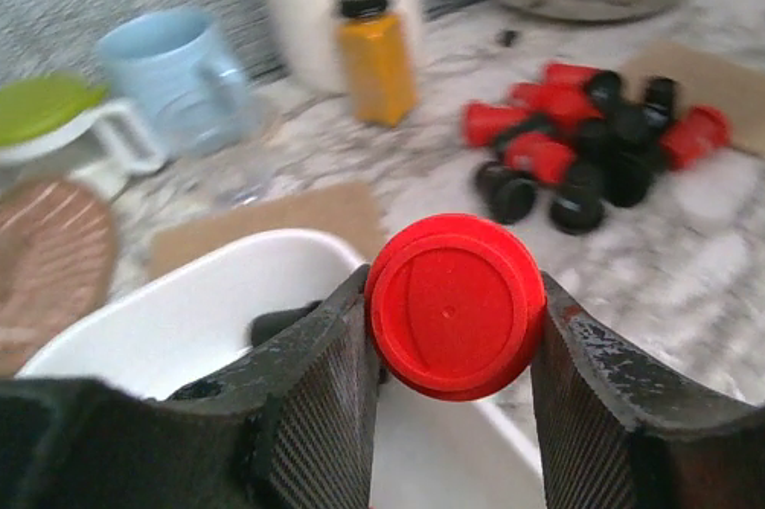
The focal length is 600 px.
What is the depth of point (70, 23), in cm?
51.2
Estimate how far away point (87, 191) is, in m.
0.412
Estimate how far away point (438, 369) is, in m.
0.122
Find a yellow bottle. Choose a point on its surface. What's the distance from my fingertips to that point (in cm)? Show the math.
Where the fingertips would meet: pixel (439, 281), depth ≈ 15.0 cm
Yellow bottle: pixel (375, 54), depth ≈ 43.8 cm
Ahead = object depth − fingertip depth = 43.8 − 15.0 = 28.8 cm
Right of the fingertips ≈ -5.9 cm
Down from the fingertips ≈ -13.2 cm
Distance = √(ahead² + right² + down²) = √(28.8² + (-5.9)² + (-13.2)²) = 32.2 cm
